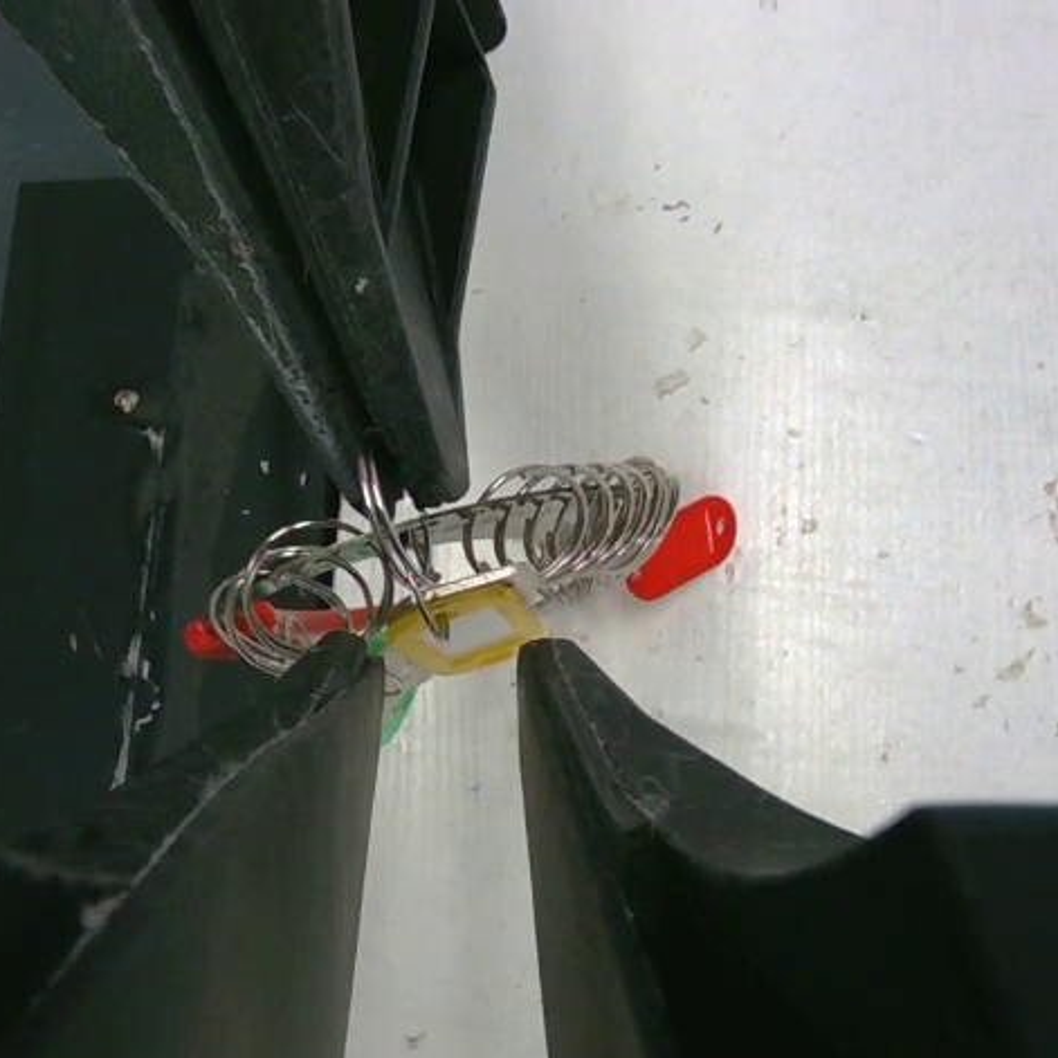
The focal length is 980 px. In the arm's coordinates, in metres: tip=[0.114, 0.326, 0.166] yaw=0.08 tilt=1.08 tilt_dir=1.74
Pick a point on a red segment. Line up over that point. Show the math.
Red segment: pixel (699, 540)
Going straight down, the gripper lands at: (544, 699)
Gap right in the picture ≈ 0.049 m
Gap up in the picture ≈ 0.048 m
Picture right, in the arm's axes = (cos(yaw), sin(yaw)) = (cos(0.08), sin(0.08)) = (0.997, 0.080)
Picture up, in the arm's axes = (-sin(yaw), cos(yaw)) = (-0.080, 0.997)
Move = gap right × picture right + gap up × picture up = 0.049 × (0.997, 0.080) + 0.048 × (-0.080, 0.997) = (0.045, 0.052) m
New position = tip + move = (0.114, 0.326) + (0.045, 0.052) = (0.159, 0.378) m
Distance to move = √(0.045² + 0.052²) = 0.069 m
Lined up already (within 0.02 m)? 0.069 ≥ 0.02, so no
